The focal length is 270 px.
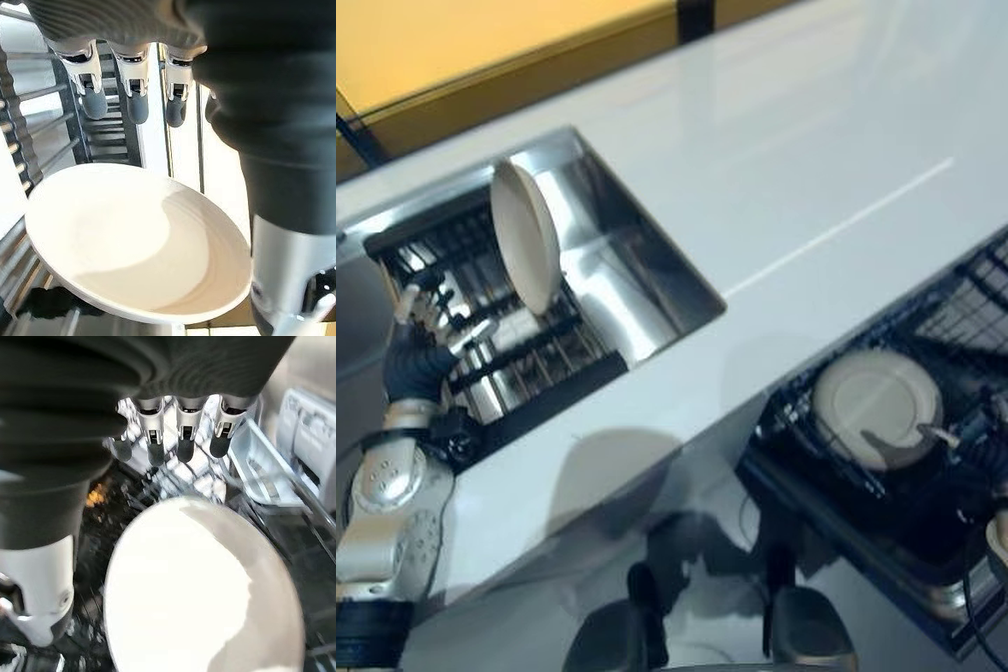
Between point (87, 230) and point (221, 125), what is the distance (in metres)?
0.237

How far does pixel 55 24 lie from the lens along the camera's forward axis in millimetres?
88

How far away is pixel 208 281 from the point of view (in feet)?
0.847

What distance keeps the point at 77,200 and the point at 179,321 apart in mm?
166

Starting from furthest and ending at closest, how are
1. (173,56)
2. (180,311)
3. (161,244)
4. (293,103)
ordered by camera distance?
(161,244) → (180,311) → (173,56) → (293,103)

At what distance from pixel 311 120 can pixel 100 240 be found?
25.1 cm

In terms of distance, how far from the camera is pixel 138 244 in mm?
288

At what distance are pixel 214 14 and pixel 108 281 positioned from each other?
0.727ft

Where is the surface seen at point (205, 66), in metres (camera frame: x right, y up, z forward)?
(0.008, 0.023, 0.062)

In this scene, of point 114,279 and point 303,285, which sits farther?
point 114,279

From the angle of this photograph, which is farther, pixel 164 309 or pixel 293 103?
pixel 164 309

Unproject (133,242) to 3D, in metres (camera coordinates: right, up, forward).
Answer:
(-0.037, -0.082, 0.287)

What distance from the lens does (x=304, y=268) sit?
67 mm

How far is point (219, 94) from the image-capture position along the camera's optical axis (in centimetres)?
6.3

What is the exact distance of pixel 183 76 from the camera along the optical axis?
16.8cm

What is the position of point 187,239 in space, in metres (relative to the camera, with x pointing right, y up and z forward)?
(0.023, -0.085, 0.313)

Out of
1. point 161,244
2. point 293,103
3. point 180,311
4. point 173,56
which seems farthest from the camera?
point 161,244

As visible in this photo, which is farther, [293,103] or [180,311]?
[180,311]

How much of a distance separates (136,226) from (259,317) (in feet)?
0.774

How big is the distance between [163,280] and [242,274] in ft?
0.249

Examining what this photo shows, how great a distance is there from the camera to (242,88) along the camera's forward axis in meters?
0.056

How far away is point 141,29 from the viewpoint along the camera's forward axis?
8.2cm

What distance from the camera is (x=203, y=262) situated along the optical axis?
284 millimetres
